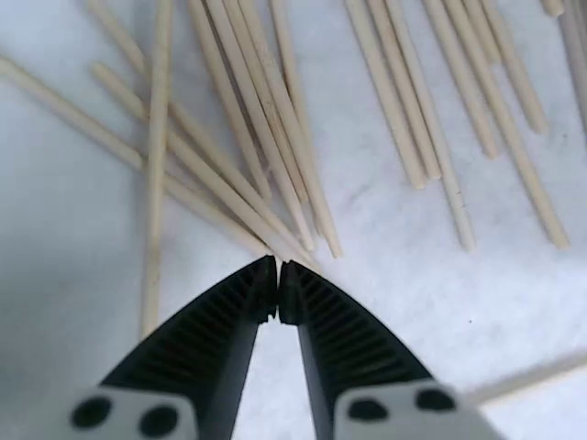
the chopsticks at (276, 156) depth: 16.4 centimetres
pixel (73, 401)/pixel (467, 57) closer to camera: Pixel (73, 401)
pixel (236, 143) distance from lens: 16.4 centimetres
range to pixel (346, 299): 11.1 centimetres
